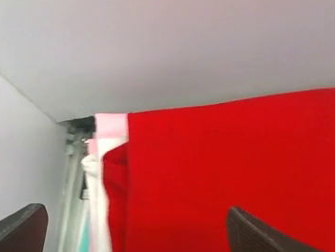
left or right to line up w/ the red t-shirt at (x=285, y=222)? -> Right
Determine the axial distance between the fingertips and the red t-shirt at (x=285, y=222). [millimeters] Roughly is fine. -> 25 mm
